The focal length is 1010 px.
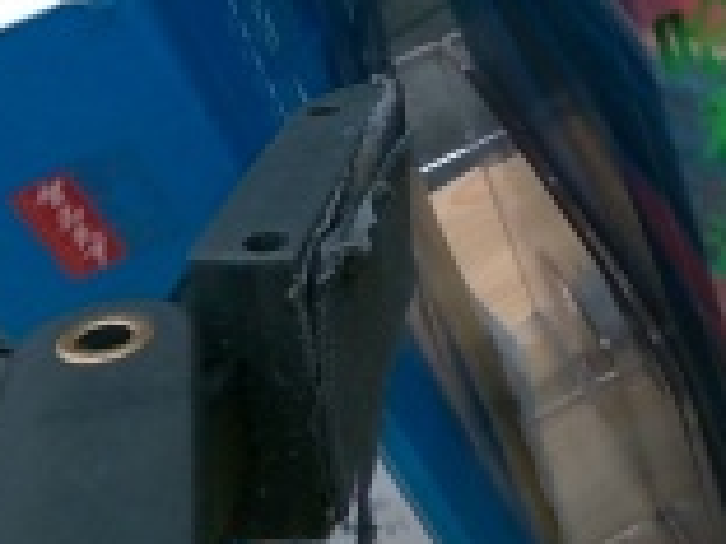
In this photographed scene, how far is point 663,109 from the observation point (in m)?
0.115

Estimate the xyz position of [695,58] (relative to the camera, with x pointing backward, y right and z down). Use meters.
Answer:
(-0.110, 0.038, -0.025)

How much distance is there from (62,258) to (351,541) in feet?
0.187

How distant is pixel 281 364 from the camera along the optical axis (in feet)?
0.256

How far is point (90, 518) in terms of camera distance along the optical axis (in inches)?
2.43

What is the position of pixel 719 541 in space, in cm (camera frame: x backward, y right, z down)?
(-26.3, 9.5, 7.3)

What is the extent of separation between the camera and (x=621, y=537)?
11.55 inches

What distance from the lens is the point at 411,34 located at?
178.5cm

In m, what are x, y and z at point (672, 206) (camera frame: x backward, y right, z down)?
(-0.133, 0.042, -0.009)

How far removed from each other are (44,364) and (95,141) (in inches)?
1.02

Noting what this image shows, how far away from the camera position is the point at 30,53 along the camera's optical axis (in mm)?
87

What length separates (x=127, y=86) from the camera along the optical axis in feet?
0.296

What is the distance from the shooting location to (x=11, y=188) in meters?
0.094

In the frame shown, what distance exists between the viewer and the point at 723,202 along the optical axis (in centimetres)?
12.3

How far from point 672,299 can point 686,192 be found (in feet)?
0.145

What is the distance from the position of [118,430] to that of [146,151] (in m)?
0.033
